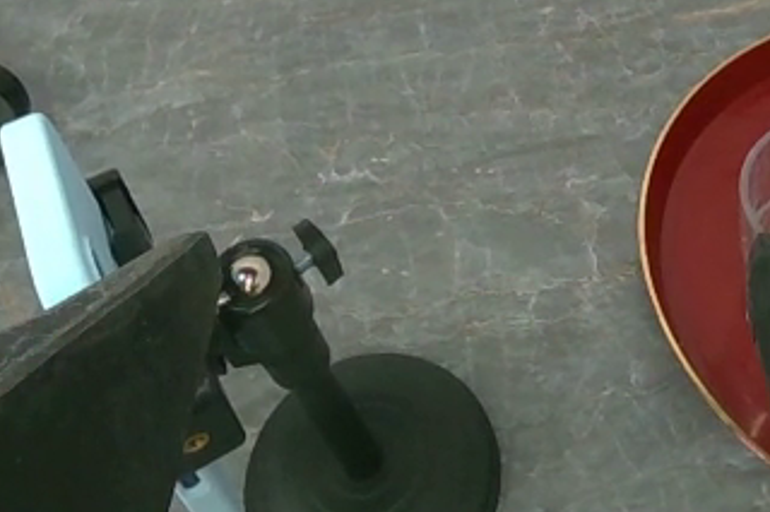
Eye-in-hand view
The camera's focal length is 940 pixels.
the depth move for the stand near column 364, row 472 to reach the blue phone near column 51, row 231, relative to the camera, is closer
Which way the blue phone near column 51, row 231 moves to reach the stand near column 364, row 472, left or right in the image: right.
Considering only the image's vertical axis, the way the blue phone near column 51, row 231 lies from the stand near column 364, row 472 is up.
